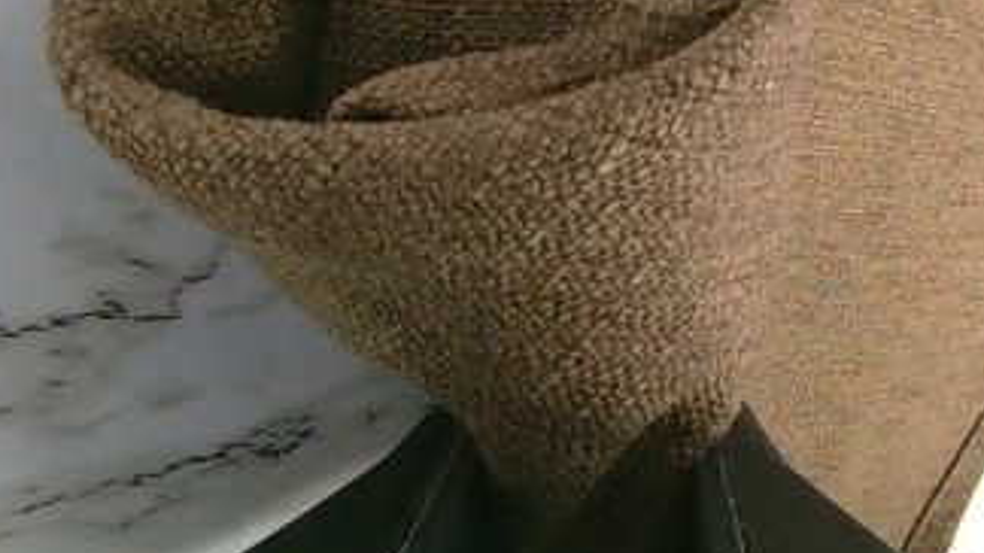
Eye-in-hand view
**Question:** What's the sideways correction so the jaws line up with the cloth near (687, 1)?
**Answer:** Roughly 0.4 inches right for the cloth.

